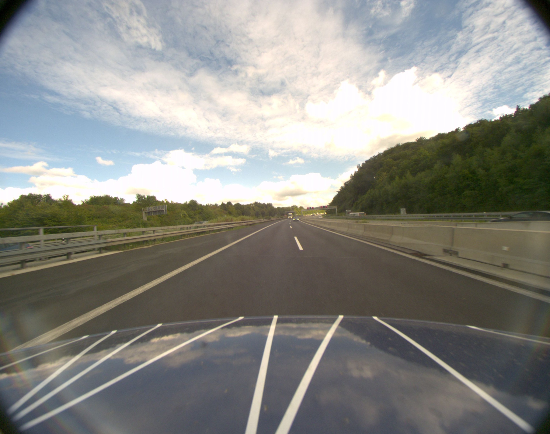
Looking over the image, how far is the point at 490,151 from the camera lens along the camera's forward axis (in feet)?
130

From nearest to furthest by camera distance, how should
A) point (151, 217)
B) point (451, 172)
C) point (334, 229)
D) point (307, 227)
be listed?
point (334, 229)
point (307, 227)
point (451, 172)
point (151, 217)

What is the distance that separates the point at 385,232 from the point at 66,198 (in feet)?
229

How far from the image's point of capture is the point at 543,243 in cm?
399

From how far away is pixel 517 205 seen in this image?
32.5m

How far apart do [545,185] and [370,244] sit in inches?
1557

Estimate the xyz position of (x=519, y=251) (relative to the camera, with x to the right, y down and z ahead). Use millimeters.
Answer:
(5514, 742, 4371)

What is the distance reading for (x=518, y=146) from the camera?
3717 centimetres

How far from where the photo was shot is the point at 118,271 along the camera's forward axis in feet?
21.0

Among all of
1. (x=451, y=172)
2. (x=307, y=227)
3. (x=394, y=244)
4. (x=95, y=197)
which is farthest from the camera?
(x=95, y=197)

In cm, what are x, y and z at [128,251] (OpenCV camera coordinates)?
(-790, 175, 1036)

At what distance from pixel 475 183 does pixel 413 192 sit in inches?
754

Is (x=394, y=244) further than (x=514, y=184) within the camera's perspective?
No

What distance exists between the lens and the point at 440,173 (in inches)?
1929

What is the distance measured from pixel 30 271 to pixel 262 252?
8018 mm

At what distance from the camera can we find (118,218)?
5400 centimetres

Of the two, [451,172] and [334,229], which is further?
[451,172]

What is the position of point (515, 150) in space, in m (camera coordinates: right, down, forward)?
(43.16, -12.38, 34.89)

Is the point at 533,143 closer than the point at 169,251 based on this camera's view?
No

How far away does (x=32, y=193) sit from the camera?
4036 centimetres

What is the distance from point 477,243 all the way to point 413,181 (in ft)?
220

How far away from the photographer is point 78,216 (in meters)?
25.9

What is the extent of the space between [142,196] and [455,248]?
79550 millimetres
